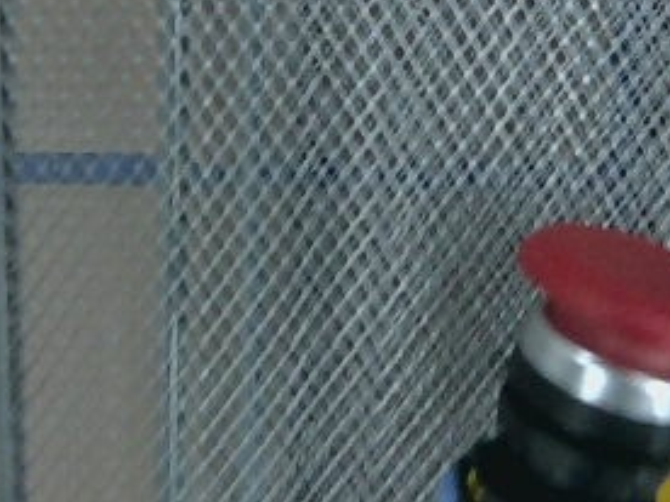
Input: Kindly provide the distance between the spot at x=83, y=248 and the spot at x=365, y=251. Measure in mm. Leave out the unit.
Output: 96
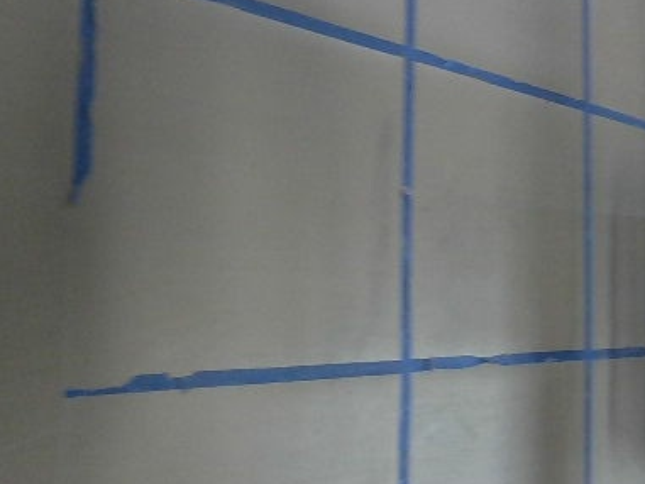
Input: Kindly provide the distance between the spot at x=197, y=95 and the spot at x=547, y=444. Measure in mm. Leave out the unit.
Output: 439
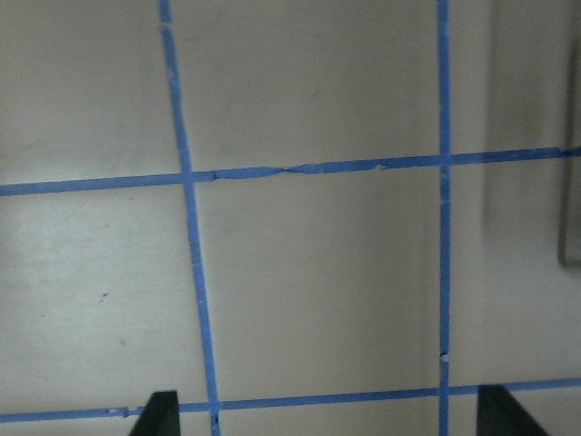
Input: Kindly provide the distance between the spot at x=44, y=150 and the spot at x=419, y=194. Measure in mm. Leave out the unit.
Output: 347
